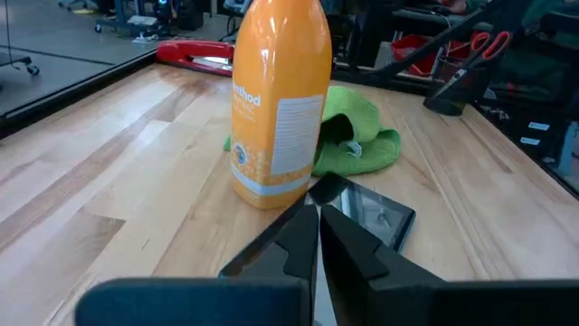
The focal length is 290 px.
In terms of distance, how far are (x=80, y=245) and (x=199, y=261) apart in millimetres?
101

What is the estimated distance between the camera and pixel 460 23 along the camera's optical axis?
2.207 feet

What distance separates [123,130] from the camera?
412mm

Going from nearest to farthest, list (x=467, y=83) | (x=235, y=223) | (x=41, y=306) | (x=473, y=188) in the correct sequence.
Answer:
(x=41, y=306), (x=235, y=223), (x=473, y=188), (x=467, y=83)

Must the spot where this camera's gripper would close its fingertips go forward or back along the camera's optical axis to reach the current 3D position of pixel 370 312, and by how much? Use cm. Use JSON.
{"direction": "back", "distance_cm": 5.2}

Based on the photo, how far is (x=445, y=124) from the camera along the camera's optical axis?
22.58 inches

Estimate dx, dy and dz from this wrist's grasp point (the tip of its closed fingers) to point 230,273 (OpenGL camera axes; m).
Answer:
(-0.060, -0.068, -0.128)

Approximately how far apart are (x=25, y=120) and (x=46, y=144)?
63mm

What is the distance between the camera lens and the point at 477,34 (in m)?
0.680

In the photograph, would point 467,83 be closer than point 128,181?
No

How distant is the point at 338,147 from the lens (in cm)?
42.1

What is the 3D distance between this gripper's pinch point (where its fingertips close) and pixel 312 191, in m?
0.233

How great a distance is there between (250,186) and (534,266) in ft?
0.960

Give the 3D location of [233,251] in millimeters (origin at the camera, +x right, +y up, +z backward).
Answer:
(-52, -76, -261)

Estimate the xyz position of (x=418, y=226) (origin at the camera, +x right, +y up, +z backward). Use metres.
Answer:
(0.136, -0.065, -0.315)

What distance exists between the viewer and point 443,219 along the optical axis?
0.331 meters

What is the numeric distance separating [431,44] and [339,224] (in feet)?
2.479

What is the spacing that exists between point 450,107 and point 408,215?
1.377 ft

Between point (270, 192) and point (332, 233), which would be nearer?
point (332, 233)

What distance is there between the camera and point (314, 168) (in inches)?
14.72

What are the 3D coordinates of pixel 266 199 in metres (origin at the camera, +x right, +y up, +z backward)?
(-0.026, -0.034, -0.303)

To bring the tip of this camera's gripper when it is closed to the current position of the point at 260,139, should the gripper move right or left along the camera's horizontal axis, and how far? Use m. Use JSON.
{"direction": "left", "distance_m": 0.039}

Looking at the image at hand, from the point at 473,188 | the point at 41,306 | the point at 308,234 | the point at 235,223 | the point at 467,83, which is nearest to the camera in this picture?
the point at 308,234

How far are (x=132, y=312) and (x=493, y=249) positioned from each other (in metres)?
0.354

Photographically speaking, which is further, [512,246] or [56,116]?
[56,116]

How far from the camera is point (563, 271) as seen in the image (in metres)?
0.284

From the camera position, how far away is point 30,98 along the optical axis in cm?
41.8
